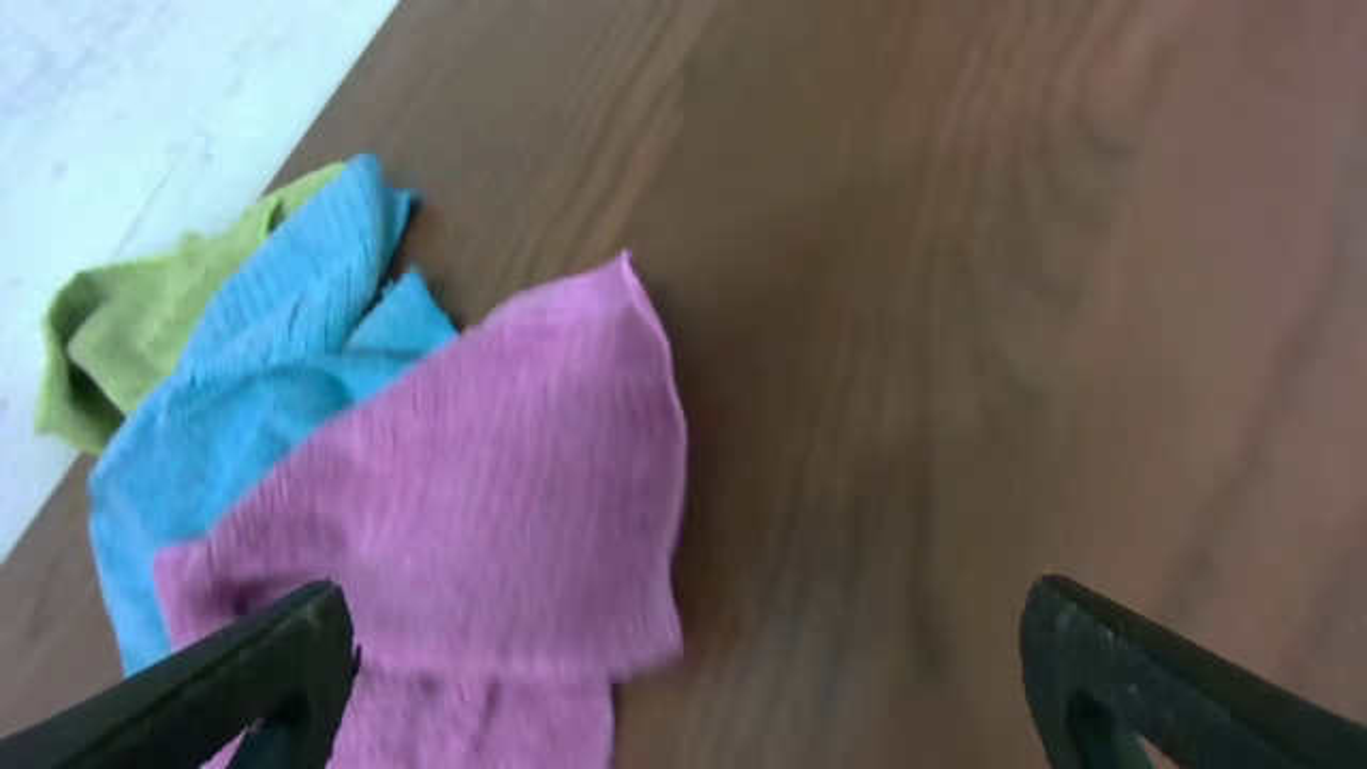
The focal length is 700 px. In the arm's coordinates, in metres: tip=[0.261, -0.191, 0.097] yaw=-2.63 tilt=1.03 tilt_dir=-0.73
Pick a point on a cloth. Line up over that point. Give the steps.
Cloth: at (291, 353)
Where the gripper would land: (875, 699)
Offset right in the image ≈ -0.225 m
Offset up in the image ≈ 0.142 m
Image right, in the arm's axes = (cos(yaw), sin(yaw)) = (cos(-2.63), sin(-2.63)) = (-0.872, -0.490)
Image up, in the arm's axes = (-sin(yaw), cos(yaw)) = (0.490, -0.872)
Move = offset right × image right + offset up × image up = -0.225 × (-0.872, -0.490) + 0.142 × (0.490, -0.872) = (0.266, -0.014) m
Target = tip + move = (0.261, -0.191) + (0.266, -0.014) = (0.527, -0.205) m
Length of the move = √(0.266² + (-0.014)²) = 0.266 m
Lined up before moving (within 0.02 m)? 0.266 ≥ 0.02, so no
